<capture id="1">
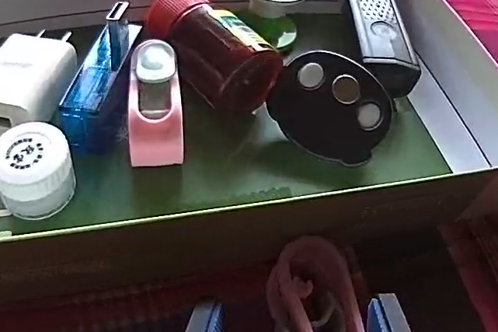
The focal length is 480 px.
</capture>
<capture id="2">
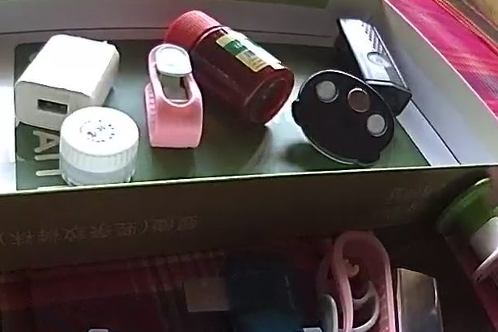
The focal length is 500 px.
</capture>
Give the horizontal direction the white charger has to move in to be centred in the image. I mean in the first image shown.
right
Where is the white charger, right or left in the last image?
left
